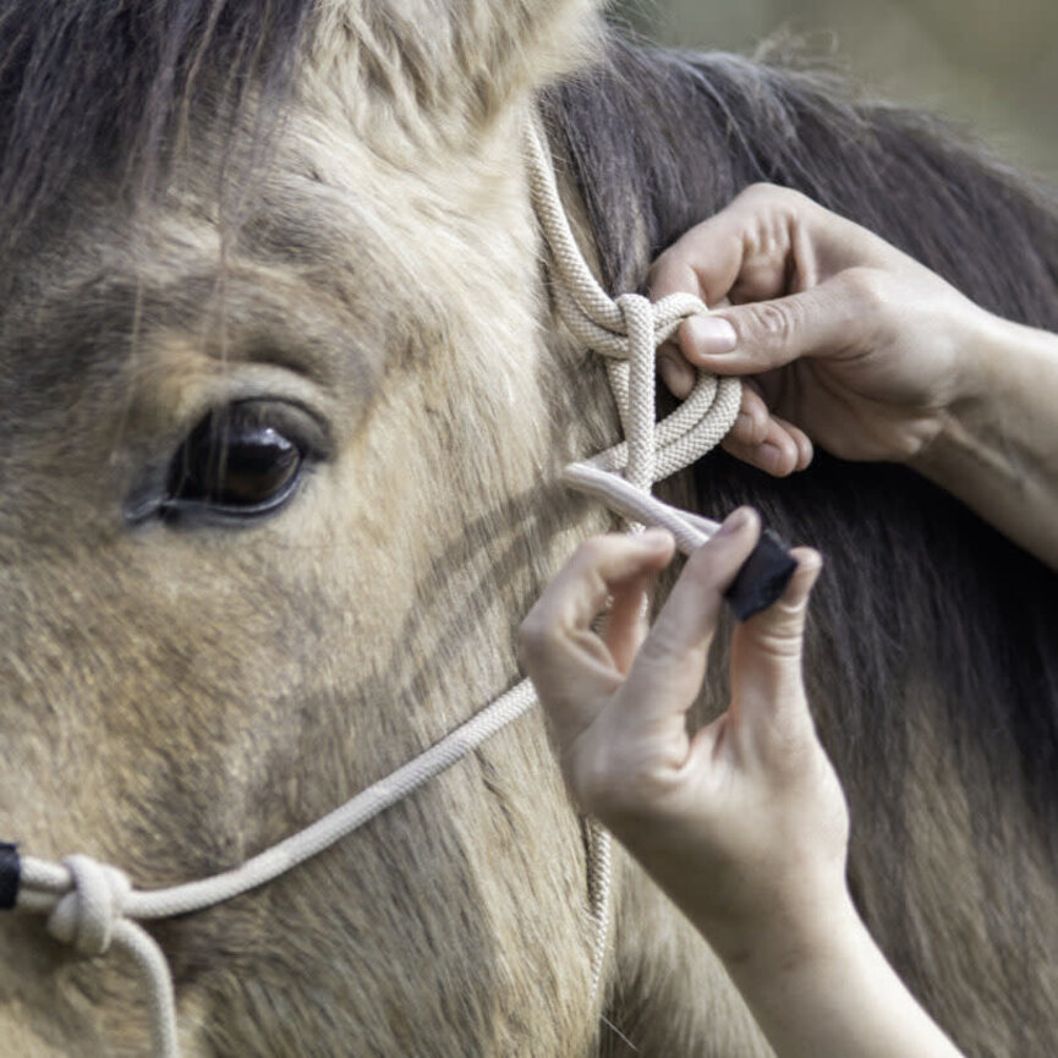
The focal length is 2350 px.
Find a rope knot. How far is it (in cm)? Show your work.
Location: (89, 905)
Edges: (77, 953), (102, 864)
Apparent span = √((102 - 77)² + (953 - 864)²) = 92 px
True span ≈ 2.7 cm
Distance from the camera = focal length × true span / apparent span = 2350 × 2.7 / 92 = 69.0 cm
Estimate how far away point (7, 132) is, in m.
0.730
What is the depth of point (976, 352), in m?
0.810
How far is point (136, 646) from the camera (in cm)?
70.3
